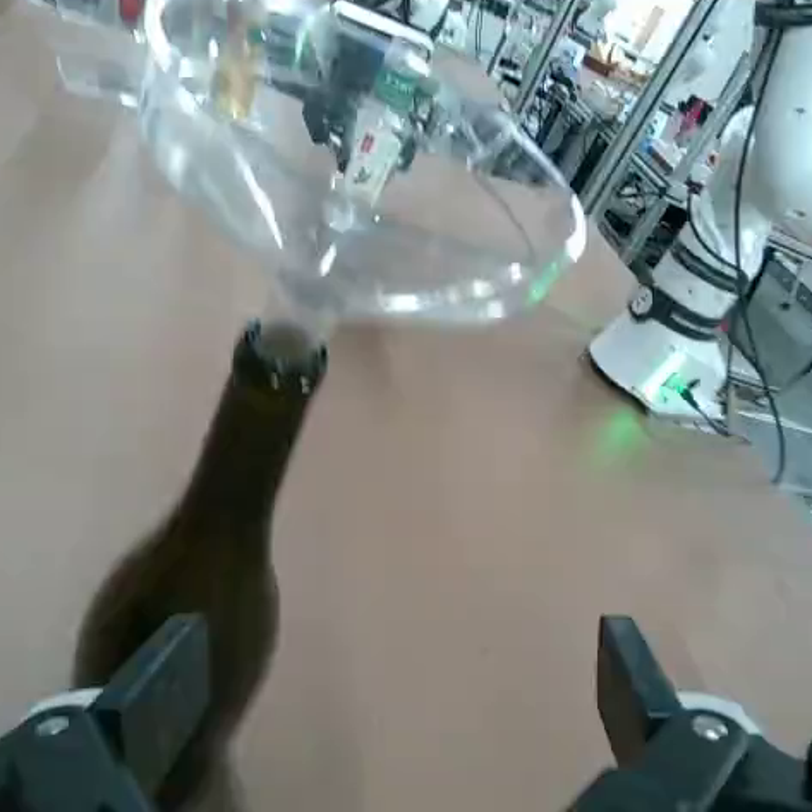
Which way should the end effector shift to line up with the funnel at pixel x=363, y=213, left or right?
Left.

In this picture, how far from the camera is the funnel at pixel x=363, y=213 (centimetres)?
18.8 cm.

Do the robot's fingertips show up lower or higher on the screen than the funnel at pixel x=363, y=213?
Lower.

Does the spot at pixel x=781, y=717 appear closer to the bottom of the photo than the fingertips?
Yes.

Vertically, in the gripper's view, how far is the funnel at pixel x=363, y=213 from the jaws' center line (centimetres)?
10.1 cm up.

